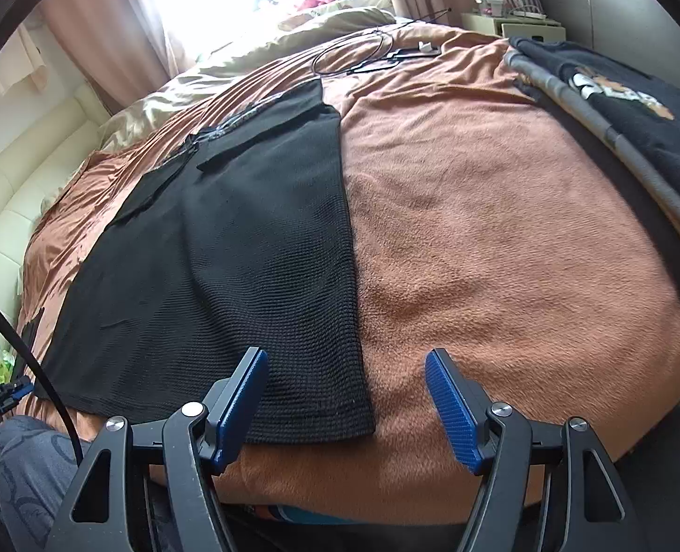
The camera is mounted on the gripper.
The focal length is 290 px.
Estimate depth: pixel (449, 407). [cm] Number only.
8.6
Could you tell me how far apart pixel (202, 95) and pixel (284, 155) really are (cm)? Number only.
91.3
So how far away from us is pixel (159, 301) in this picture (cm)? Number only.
26.9
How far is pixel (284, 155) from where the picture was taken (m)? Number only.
0.350
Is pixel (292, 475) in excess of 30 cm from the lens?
no
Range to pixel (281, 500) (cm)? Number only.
14.1
